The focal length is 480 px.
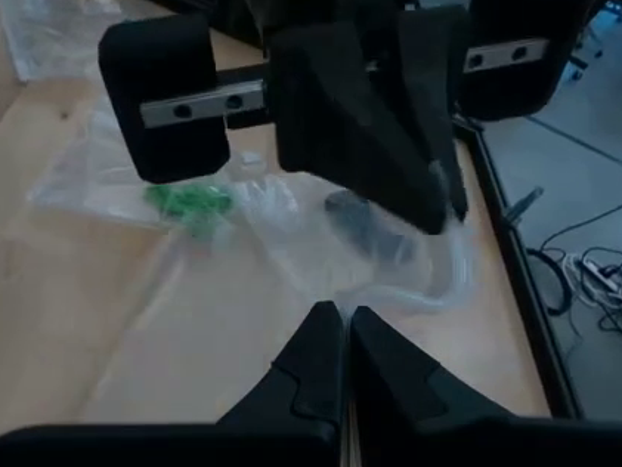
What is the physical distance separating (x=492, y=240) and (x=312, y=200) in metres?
0.246

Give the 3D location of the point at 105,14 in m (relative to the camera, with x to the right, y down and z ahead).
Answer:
(-0.215, -0.229, 0.494)

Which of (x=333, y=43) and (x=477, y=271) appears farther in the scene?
(x=477, y=271)

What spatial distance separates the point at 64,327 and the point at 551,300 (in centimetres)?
191.5

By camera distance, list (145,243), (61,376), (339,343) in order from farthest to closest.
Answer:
(145,243) → (61,376) → (339,343)

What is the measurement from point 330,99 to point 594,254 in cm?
247.4

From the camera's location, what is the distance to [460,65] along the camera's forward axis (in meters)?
0.185

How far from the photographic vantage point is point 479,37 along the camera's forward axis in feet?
0.673

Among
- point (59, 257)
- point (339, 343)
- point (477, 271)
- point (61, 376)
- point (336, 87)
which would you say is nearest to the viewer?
point (339, 343)

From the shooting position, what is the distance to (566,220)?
237.2 cm

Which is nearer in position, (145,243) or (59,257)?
(59,257)

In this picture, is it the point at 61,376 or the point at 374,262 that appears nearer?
the point at 61,376

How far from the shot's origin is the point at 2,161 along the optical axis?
0.337 meters

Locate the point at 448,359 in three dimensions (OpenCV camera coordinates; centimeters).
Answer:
(12.1, 11.2, 42.7)

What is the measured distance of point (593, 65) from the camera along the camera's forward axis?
13.978ft

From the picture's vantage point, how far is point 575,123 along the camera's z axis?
3.313 m

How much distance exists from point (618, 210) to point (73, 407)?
3.078 m

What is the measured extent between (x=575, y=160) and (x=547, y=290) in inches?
54.73

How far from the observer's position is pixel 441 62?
0.173m

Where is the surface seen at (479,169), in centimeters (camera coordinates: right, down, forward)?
(22.6, -8.6, 65.6)

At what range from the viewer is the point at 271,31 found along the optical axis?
0.200 meters

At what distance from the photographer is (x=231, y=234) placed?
15.41 inches

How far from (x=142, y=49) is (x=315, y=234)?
29.4 cm
